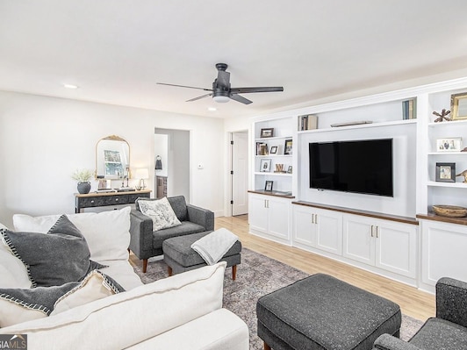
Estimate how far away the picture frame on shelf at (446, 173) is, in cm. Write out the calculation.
Edges: (435, 172), (455, 172)
True size: about 23.2 cm
Size in pixels = 455 - 435 = 20 px
Focal length: about 270 px
Distance from the camera = focal length * true size / size in pixels = 270 * 23.2 / 20 = 313.2 cm
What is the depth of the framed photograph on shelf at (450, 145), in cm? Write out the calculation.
Edges: (436, 145), (461, 144)
True size: about 28.1 cm
Size in pixels = sqrt((461 - 436)^2 + (145 - 144)^2) = 25 px
Distance from the camera = focal length * true size / size in pixels = 270 * 28.1 / 25 = 303.5 cm
